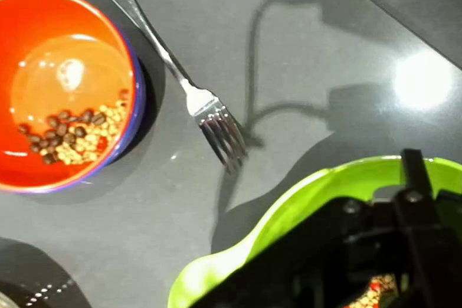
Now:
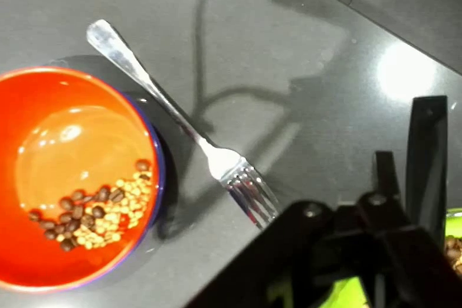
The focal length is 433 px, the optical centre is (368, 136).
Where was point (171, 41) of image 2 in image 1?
out of view
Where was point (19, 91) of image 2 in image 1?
[22, 10]
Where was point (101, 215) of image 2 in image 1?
[82, 135]
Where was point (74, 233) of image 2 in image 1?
[56, 149]
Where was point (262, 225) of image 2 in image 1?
[228, 167]
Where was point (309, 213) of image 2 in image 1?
on the gripper
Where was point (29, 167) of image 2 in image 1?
[24, 85]
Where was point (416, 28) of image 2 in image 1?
[430, 32]
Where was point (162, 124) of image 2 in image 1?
[149, 62]
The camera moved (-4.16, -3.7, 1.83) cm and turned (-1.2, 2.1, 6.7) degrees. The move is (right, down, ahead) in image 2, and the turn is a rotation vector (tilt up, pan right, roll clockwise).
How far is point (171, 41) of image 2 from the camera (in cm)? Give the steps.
In image 1: out of view, so can't triangulate
Estimated depth ≈ 32.9 cm
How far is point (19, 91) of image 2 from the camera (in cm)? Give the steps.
In image 1: (22, 10)
Lens distortion: small
With the camera's turn undone = (22, 10) rotated by (1.2, -2.1, -6.7) degrees = (-20, 40)
Parallax in y = 40 - 91 = -51 px
Pixels from centre = 40 - 136 = -96 px
Depth = (focal length · move down - pixels from centre · move ahead) / parallax = (433 · (-3.7) - (-96) · 1.83) / (-51) = (-1602.1 - (-175.68)) / (-51) = -1426.42 / (-51) = 28.0 cm
